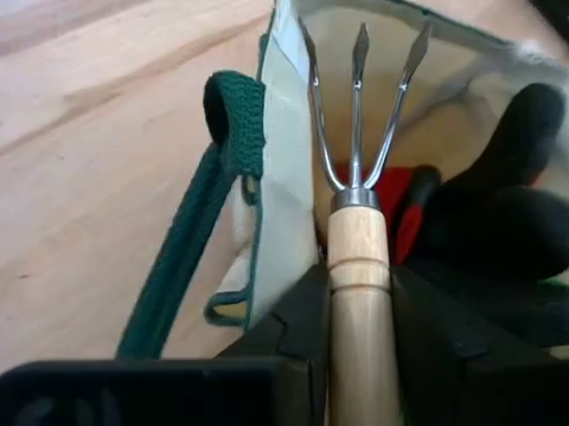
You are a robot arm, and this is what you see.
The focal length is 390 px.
Is the spot at pixel 452,316 or is the wooden-handled fork at 357,225 the farther one from the camera?
The wooden-handled fork at 357,225

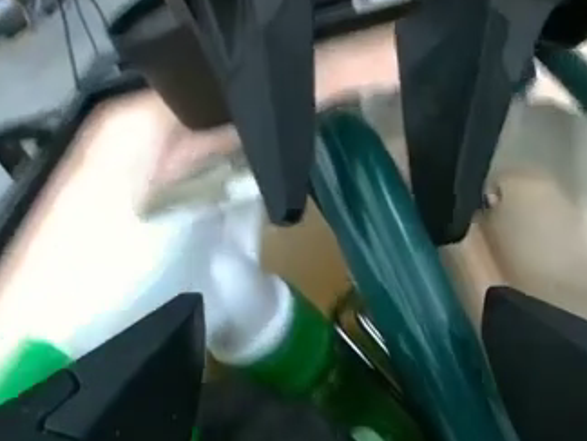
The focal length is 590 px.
Is the spot at pixel 243,235 or is the dark green loop handle at 397,311 the farther one from the camera?
The spot at pixel 243,235

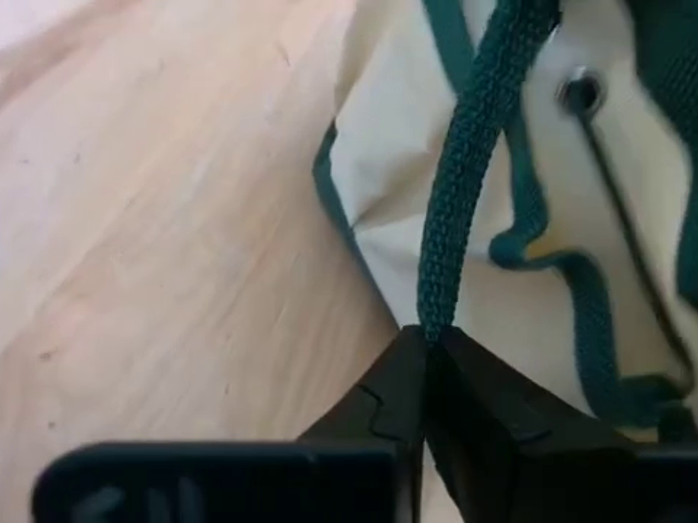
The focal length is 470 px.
Is the spot at pixel 330,73 or is the spot at pixel 311,320 the farther one from the camera?
The spot at pixel 330,73

